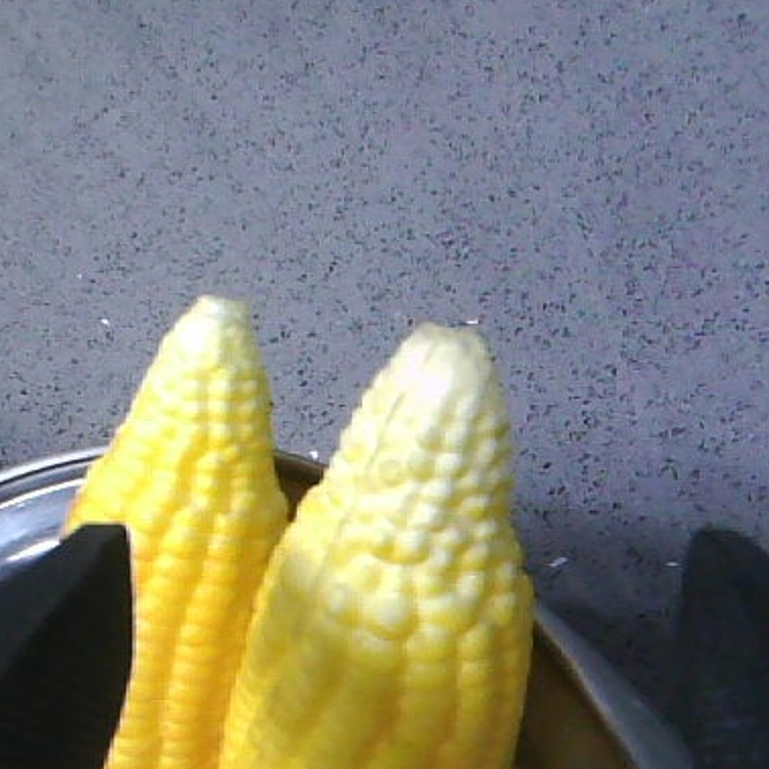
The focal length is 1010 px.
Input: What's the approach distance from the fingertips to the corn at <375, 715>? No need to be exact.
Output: About 1 centimeter.
